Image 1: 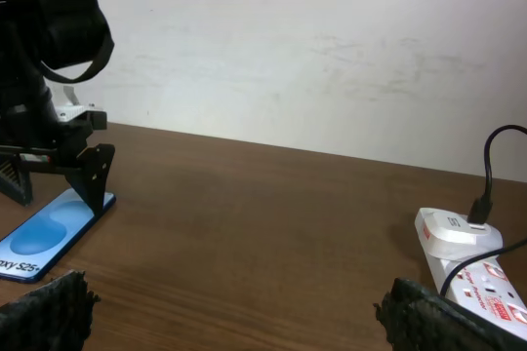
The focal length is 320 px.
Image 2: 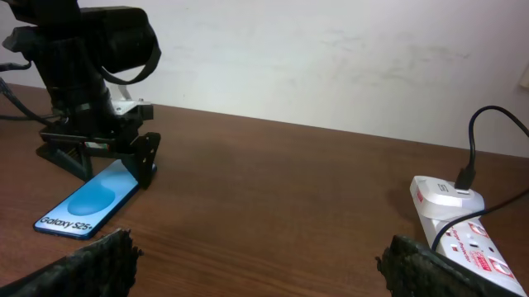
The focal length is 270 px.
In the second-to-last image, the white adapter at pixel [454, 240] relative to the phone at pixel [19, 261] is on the right.
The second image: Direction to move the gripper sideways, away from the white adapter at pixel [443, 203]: left.
